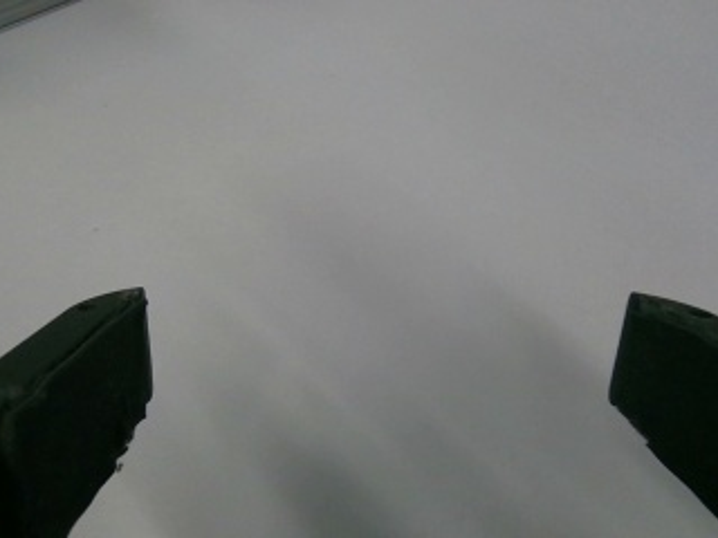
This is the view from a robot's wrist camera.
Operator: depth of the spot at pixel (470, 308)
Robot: 16.0 cm
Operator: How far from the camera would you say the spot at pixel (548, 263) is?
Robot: 17.1 cm
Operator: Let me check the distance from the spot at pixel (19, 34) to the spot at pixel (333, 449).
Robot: 27.4 cm
